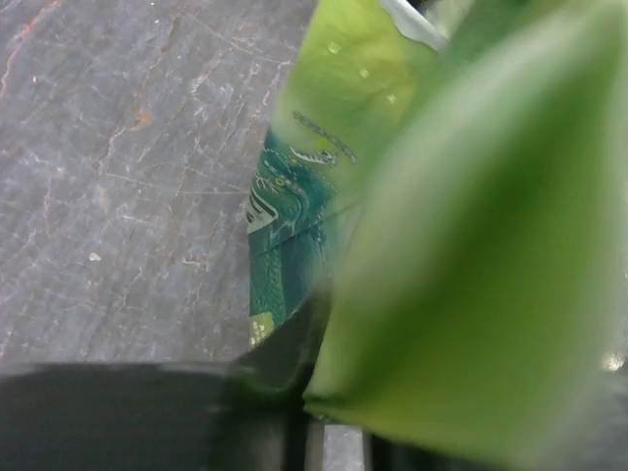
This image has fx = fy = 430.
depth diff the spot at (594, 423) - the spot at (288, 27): -37 centimeters.
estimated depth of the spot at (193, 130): 38 centimeters.
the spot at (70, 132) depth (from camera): 39 centimeters.
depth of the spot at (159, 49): 40 centimeters.
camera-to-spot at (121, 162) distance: 38 centimeters.
